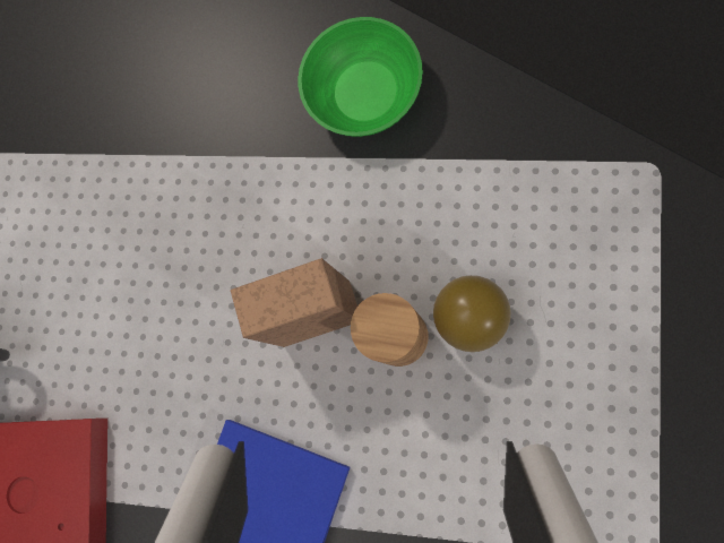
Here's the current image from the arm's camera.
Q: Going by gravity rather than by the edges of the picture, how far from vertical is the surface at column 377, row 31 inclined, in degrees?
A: ~24 deg
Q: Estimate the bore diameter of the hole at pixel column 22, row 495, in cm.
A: ~2.8 centimetres
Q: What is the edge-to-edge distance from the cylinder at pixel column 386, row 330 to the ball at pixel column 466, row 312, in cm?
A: ~0.8 centimetres
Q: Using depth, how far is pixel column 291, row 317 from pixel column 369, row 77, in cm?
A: ~23.7 centimetres
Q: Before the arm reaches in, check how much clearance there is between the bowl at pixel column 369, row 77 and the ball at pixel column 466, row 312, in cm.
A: ~13.2 centimetres
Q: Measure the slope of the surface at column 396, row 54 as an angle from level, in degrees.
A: ~50 deg
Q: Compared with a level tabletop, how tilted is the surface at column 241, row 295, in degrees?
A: ~0 deg
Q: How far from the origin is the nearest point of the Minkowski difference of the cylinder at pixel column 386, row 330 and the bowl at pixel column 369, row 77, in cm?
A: ~13.4 centimetres
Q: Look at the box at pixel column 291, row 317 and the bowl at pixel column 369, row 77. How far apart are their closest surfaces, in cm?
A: ~11.1 centimetres
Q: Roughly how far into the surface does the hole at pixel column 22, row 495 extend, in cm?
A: ~0.3 centimetres
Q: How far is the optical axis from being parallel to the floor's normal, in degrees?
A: ~14 deg
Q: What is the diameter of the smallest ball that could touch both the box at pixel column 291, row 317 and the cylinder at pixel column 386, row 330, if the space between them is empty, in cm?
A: ~0.8 centimetres
